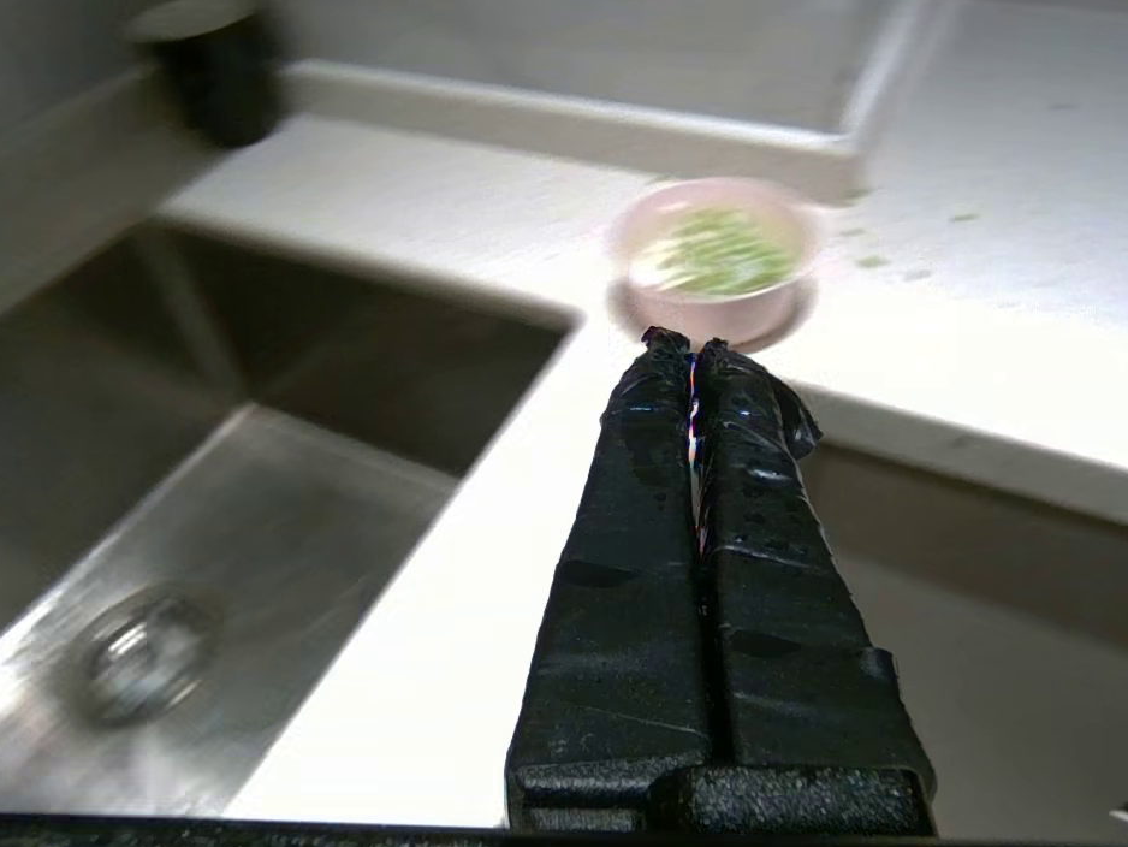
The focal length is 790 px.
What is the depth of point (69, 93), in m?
0.643
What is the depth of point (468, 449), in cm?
62.2
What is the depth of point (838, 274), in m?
0.491
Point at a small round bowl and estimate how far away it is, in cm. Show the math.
Pixel: (738, 319)
Edges: (619, 270), (816, 253)
Apparent span = √((816 − 619)² + (270 − 253)²) = 198 px
Real span ≈ 11.3 cm
Distance from the camera = focal length × real span ÷ apparent span = 790 × 11.3 ÷ 198 = 45.1 cm
